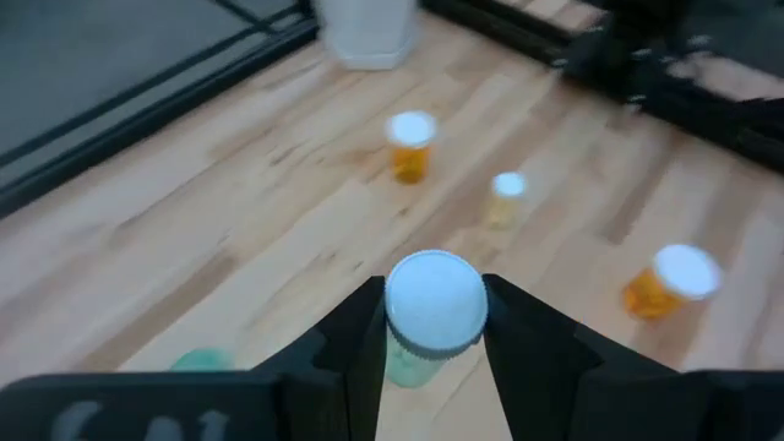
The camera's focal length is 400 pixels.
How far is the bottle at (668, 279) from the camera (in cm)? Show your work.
Real span ~ 4.5 cm
Edge pixels: (657, 252), (680, 306)
Span in the image = sqrt((680 - 657)**2 + (306 - 252)**2) = 59 px
Depth = focal length * real span / span in the image = 400 * 4.5 / 59 = 30.5 cm
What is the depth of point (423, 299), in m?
0.10
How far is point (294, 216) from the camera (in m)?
0.41
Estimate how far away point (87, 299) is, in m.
0.36
